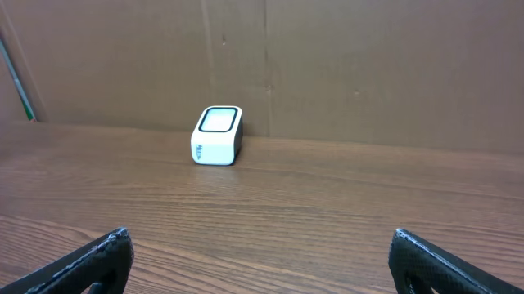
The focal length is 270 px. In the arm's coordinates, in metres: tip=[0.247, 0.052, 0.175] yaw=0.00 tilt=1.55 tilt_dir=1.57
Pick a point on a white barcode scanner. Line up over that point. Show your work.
White barcode scanner: at (217, 135)
Where the gripper would land: below the picture
Offset right in the picture: about -0.093 m
Offset up in the picture: about 0.410 m
Picture right, in the arm's axes = (cos(yaw), sin(yaw)) = (cos(0.00), sin(0.00)) = (1.000, 0.000)
Picture up, in the arm's axes = (-sin(yaw), cos(yaw)) = (0.000, 1.000)
Move = offset right * picture right + offset up * picture up = -0.093 * (1.000, 0.000) + 0.410 * (0.000, 1.000) = (-0.093, 0.410) m
Goal = tip + move = (0.247, 0.052) + (-0.093, 0.410) = (0.154, 0.462) m
Distance to move = sqrt((-0.093)^2 + 0.410^2) = 0.420 m
Lined up to begin with (within 0.02 m)? 0.420 >= 0.02, so no
